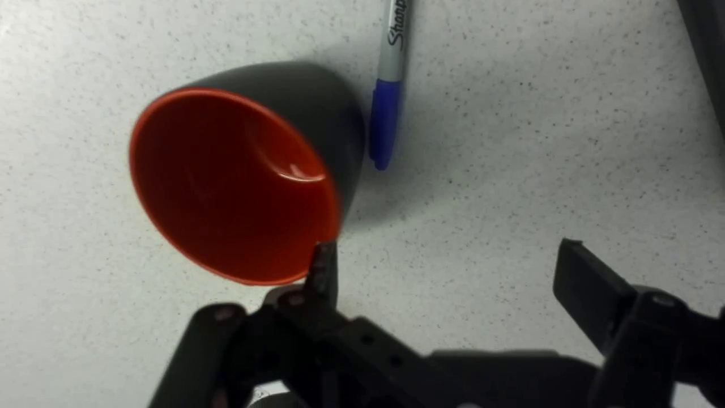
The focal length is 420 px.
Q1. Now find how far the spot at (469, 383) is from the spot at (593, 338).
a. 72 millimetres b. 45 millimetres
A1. a.

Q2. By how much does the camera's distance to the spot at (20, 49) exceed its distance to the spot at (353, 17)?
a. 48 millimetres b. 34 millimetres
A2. b.

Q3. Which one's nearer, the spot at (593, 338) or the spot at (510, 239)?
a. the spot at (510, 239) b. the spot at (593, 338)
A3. b.

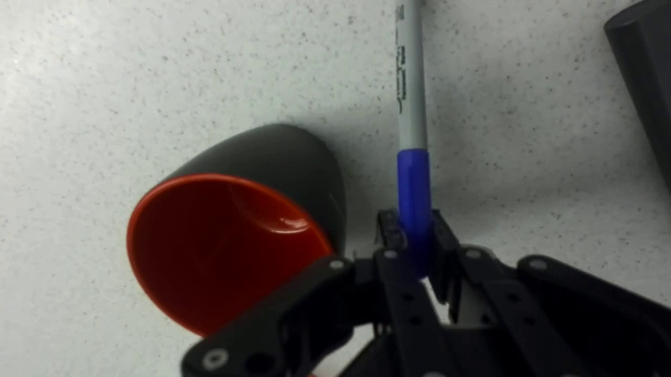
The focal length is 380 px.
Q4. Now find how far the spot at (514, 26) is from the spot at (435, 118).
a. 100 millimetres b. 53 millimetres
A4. b.

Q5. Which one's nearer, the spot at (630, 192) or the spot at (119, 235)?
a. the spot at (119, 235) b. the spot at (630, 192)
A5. b.

